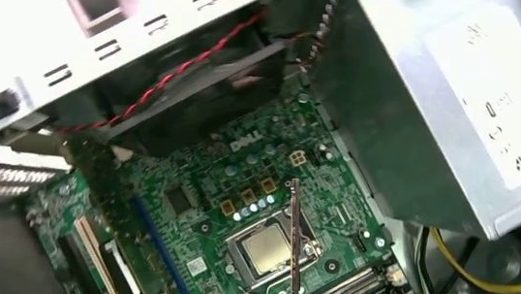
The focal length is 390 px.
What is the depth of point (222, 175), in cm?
30.9
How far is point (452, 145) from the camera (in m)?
0.172
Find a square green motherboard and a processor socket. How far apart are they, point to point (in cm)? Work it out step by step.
Square green motherboard: at (168, 249), depth ≈ 30.4 cm
Processor socket: at (260, 248), depth ≈ 30.1 cm
Offset across the image ≈ 7.3 cm
Depth offset = 30.4 − 30.1 = 0.3 cm
Straight-line distance = √(offset across the image² + depth offset²) = √(7.3² + 0.3²) = 7.3 cm
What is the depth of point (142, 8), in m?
0.322
